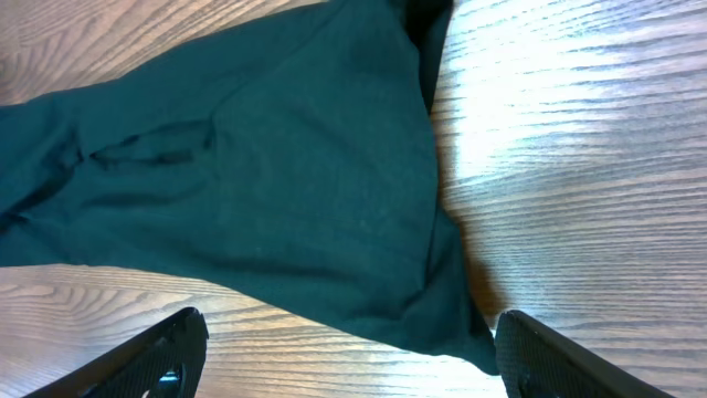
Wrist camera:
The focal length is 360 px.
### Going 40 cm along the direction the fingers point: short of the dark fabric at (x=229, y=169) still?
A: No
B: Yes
A

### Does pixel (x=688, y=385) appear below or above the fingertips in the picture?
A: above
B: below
B

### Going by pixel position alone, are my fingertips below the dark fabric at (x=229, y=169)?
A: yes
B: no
A

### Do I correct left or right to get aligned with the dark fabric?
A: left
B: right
A

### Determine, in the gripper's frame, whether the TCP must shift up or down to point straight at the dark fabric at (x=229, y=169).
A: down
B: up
A

